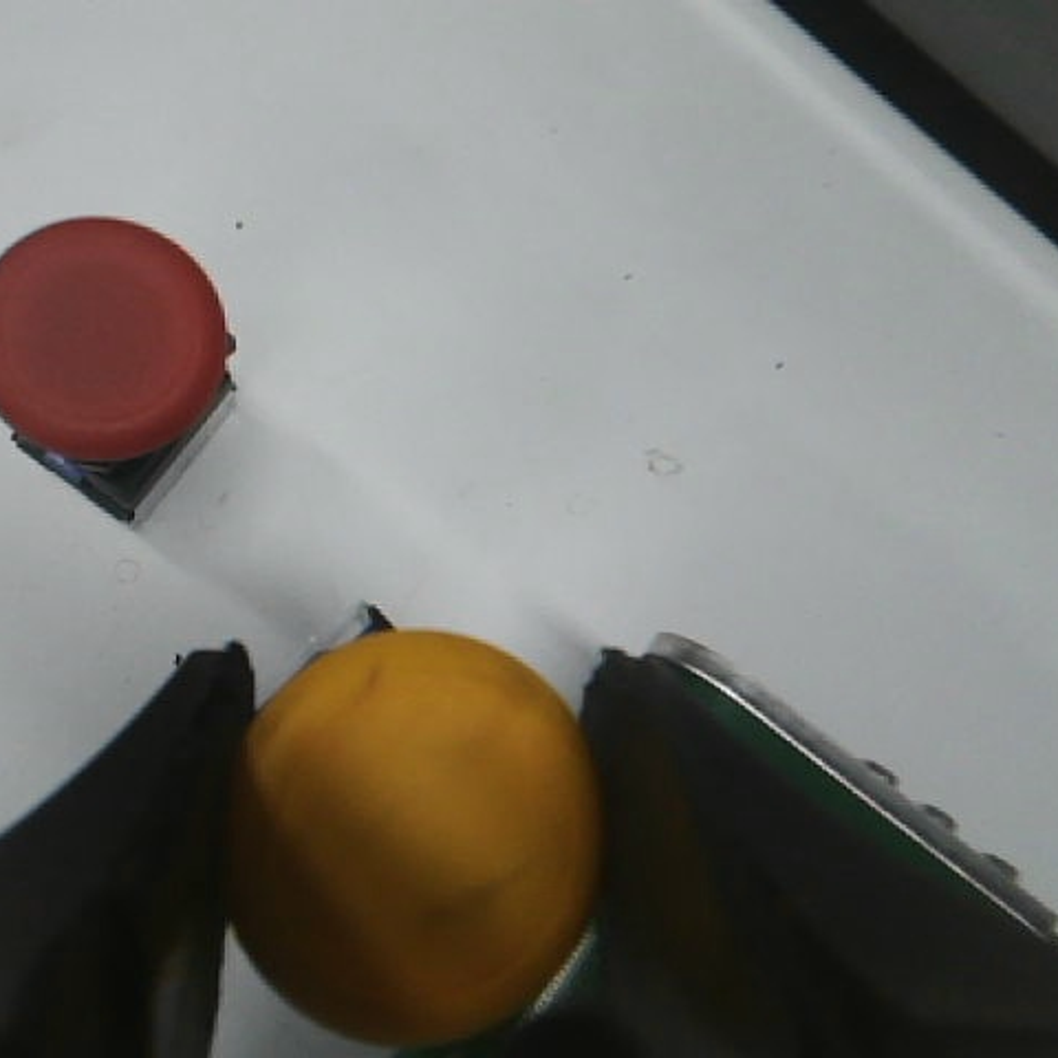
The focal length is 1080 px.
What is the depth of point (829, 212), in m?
0.277
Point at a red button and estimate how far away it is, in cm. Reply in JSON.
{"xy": [100, 342], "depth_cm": 16.6}
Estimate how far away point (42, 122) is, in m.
0.244
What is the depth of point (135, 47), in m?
0.250
